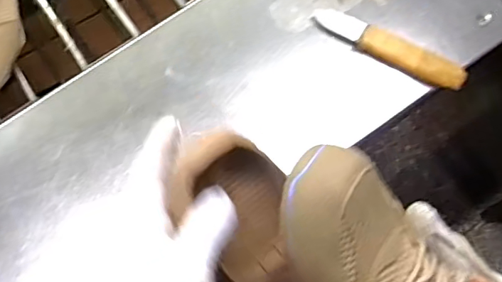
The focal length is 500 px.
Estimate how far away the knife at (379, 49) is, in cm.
51.1
